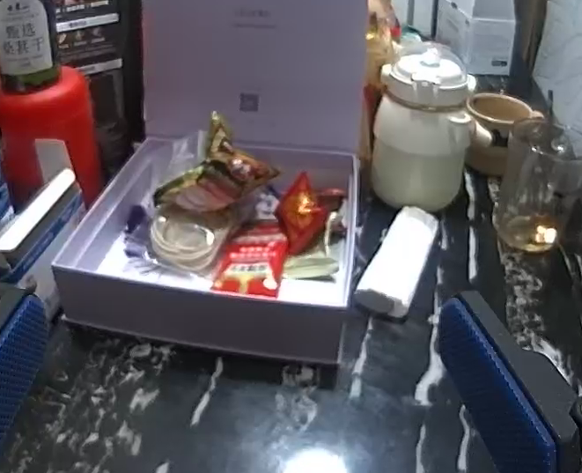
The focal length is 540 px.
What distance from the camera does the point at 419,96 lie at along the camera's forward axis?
1.559 ft

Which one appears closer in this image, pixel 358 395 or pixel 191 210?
pixel 358 395

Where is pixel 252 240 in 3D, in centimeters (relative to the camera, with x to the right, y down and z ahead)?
(-3.4, 0.4, 48.5)

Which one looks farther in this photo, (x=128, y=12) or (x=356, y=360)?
(x=128, y=12)

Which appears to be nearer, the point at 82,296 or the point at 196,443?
the point at 196,443

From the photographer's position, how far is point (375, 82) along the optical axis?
0.524 meters

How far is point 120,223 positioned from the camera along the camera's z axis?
1.643ft

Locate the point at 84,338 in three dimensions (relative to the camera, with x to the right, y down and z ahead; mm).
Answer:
(-159, 85, 403)

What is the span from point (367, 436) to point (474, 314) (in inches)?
10.15

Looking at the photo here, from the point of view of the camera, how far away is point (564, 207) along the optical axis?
466 mm

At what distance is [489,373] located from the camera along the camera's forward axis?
4.13 inches

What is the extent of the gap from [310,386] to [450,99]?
282 mm

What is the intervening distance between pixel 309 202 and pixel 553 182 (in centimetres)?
22.4

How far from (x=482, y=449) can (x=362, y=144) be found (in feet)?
1.071

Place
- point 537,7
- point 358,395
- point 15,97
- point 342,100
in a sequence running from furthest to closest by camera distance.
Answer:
point 537,7 → point 342,100 → point 15,97 → point 358,395

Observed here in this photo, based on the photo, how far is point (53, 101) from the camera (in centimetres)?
41.7

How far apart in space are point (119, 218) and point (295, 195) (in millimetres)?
169

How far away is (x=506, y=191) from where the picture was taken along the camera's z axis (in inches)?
19.79

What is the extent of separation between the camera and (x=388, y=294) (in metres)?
0.429

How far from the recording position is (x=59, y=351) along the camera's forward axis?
1.270ft

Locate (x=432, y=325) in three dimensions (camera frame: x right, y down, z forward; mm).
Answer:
(115, 75, 430)

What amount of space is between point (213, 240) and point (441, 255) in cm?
21.2

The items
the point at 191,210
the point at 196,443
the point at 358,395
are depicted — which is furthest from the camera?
the point at 191,210
